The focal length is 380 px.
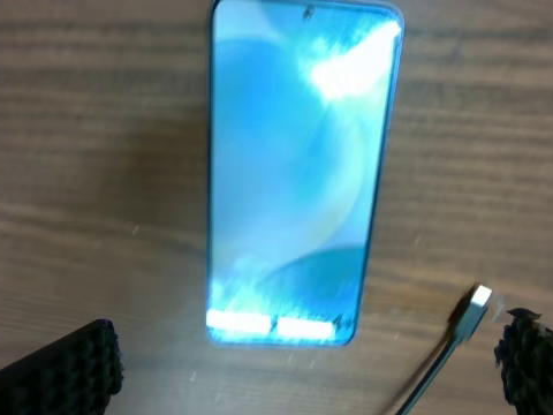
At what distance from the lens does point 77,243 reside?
0.586ft

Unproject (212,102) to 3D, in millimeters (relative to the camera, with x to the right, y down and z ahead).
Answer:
(-25, -42, 152)

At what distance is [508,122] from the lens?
0.542ft

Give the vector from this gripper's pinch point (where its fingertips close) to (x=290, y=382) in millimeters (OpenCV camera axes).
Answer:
(3, 63, 112)

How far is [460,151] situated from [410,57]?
0.161 ft

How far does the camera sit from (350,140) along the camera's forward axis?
0.158 meters

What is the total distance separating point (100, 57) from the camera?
0.505 ft

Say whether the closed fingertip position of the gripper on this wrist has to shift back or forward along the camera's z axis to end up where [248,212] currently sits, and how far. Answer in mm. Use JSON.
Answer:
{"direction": "forward", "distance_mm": 71}

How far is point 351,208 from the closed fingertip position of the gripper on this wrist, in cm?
8.4

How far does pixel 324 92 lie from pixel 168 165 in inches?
2.92

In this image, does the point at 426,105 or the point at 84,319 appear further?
the point at 84,319

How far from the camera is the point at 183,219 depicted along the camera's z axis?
0.578 ft

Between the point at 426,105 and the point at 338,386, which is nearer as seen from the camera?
the point at 426,105

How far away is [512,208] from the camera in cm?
17.8

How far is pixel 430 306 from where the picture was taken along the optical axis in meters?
0.195

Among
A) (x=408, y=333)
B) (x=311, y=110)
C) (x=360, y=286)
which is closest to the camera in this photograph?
(x=311, y=110)

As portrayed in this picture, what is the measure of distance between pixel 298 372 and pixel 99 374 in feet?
0.458

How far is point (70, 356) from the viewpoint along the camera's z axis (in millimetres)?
77

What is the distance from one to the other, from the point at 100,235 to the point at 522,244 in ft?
0.683

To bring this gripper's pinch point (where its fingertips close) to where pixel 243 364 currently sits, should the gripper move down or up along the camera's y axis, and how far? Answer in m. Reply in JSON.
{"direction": "down", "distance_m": 0.051}

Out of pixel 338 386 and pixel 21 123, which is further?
pixel 338 386

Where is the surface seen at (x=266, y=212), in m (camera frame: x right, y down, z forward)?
(-0.004, 0.002, 0.167)

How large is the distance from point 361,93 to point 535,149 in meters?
0.092

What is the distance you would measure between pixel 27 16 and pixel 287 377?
0.204 m

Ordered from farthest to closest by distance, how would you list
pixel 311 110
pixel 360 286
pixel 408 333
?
pixel 408 333, pixel 360 286, pixel 311 110

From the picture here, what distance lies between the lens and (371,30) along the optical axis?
14.4 cm

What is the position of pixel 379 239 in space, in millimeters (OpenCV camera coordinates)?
(51, 16, 182)
